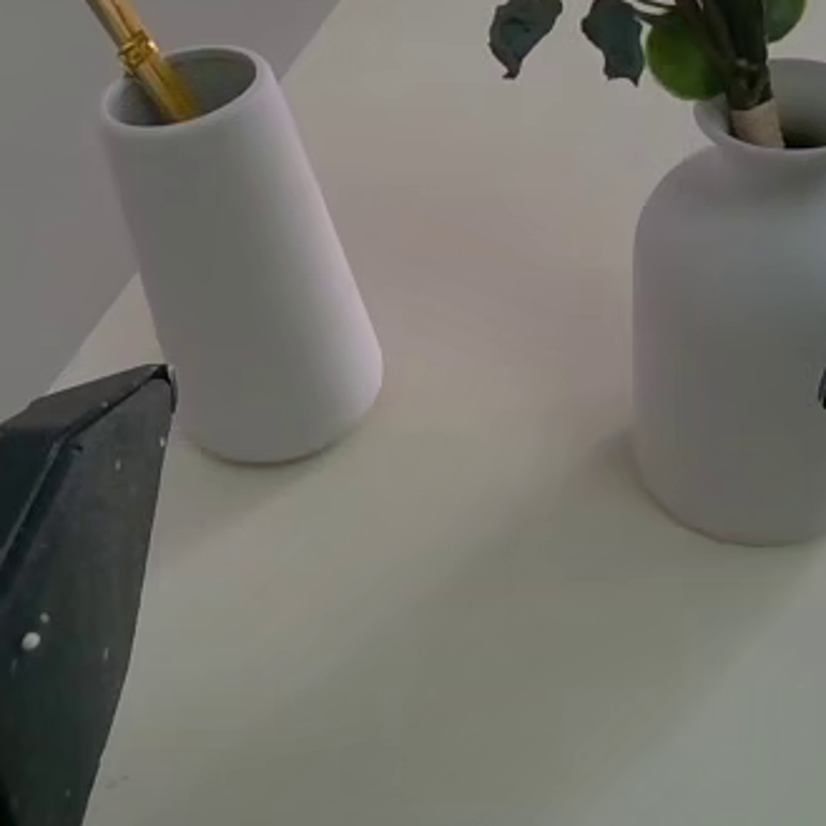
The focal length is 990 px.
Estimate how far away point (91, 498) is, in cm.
7.8
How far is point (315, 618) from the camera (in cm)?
32.7
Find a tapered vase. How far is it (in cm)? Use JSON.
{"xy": [239, 259], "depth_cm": 32.1}
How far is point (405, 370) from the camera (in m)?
0.403
